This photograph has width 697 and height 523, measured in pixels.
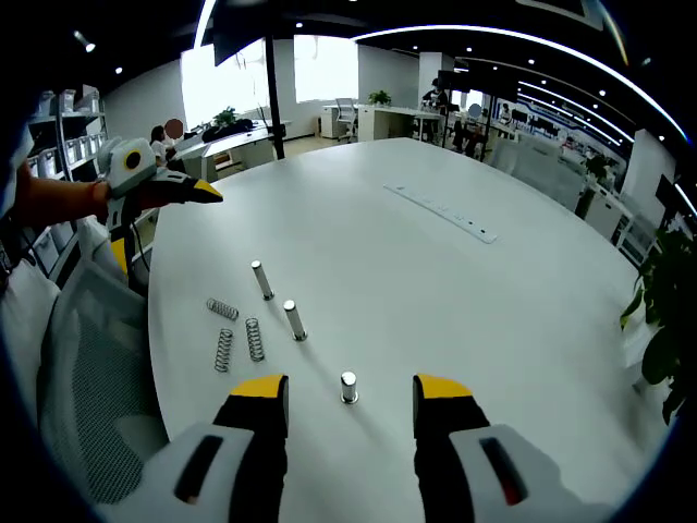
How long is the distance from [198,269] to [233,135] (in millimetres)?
1948

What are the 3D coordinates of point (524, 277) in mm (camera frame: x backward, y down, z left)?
(-315, 11, -296)

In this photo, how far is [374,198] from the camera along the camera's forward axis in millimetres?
497

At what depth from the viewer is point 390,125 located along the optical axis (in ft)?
11.048

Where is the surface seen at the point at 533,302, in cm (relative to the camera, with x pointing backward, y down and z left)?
(-27.6, 5.0, -28.3)

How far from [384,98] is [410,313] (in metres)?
4.592

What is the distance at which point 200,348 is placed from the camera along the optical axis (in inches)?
9.10

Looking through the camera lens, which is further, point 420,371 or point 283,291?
point 283,291

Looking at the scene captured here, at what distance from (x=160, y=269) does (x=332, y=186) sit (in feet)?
1.445

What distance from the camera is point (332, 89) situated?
12.640 ft

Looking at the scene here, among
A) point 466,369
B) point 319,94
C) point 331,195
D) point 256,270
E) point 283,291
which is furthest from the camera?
point 319,94

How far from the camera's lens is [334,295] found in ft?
0.975

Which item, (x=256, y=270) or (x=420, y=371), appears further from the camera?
(x=256, y=270)

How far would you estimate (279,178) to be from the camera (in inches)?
24.26

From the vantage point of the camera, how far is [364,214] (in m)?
0.447

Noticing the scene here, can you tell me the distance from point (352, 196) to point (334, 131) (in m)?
4.420

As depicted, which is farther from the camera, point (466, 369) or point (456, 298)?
point (456, 298)

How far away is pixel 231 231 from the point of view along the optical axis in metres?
0.414

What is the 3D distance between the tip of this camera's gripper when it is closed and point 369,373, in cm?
10.6

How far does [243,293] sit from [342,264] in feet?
0.496

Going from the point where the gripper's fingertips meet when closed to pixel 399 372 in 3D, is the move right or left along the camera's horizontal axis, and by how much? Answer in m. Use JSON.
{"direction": "right", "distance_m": 0.045}

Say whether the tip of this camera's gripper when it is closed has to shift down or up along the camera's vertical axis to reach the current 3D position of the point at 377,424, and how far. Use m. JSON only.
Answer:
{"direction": "down", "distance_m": 0.083}

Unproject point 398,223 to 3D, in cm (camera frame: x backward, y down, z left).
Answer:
(-42.1, -8.8, -8.6)

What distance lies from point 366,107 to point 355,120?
0.481 metres

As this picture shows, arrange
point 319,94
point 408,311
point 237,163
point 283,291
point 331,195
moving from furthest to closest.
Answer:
point 319,94, point 237,163, point 331,195, point 283,291, point 408,311

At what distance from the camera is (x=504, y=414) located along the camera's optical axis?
0.169 metres

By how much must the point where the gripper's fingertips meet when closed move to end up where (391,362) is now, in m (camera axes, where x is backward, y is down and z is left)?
(-0.103, 0.036, -0.038)
